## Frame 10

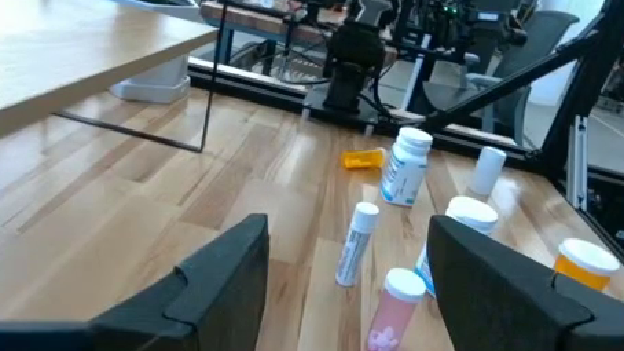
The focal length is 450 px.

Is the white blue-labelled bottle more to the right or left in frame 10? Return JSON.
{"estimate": "right"}
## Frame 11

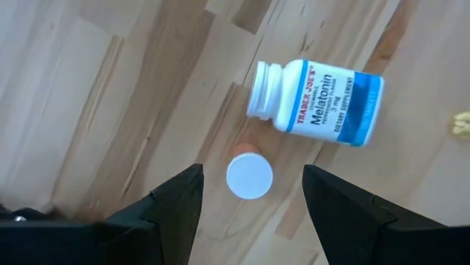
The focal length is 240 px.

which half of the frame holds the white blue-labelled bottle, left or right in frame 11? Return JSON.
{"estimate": "right"}
